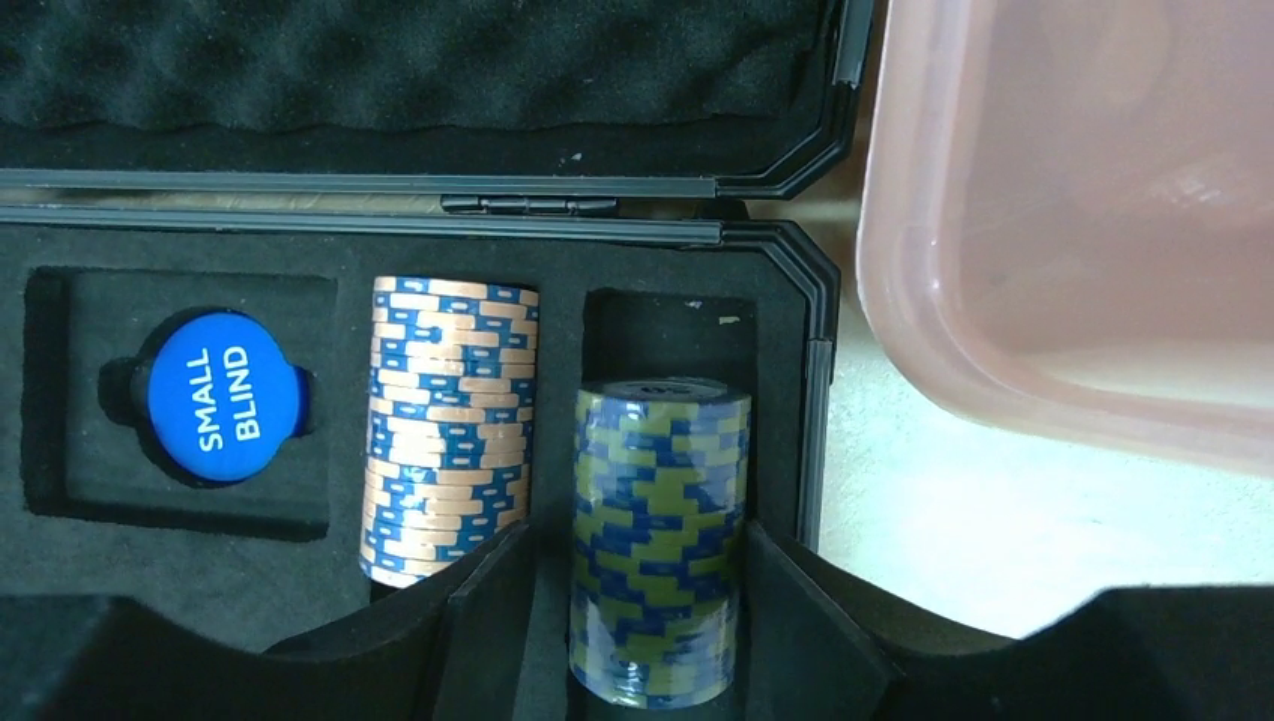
true width of the blue button = 47 millimetres
range to the blue button = 185 millimetres
